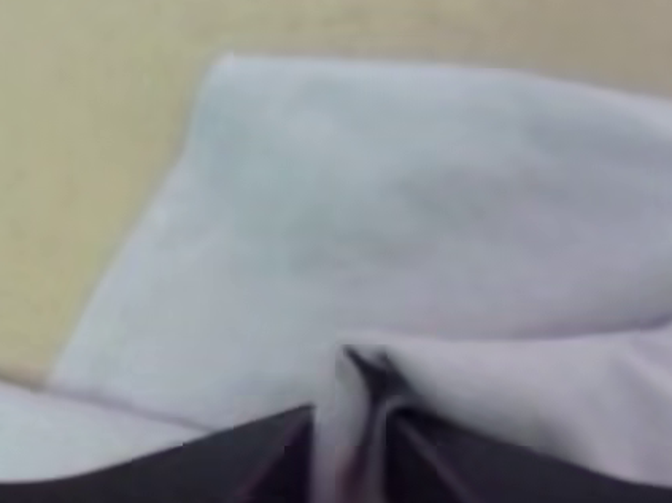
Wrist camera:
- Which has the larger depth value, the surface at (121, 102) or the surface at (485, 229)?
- the surface at (121, 102)
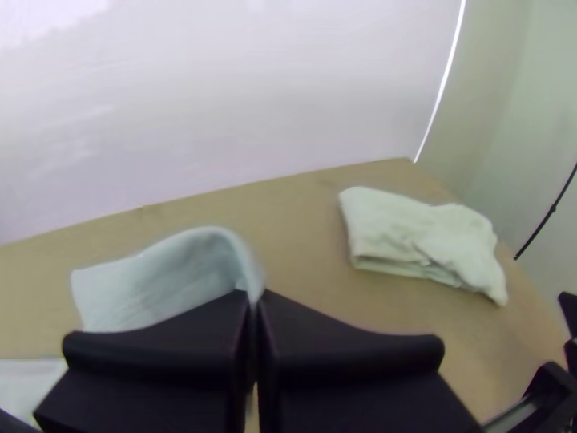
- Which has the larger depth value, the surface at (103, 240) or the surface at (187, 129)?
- the surface at (187, 129)
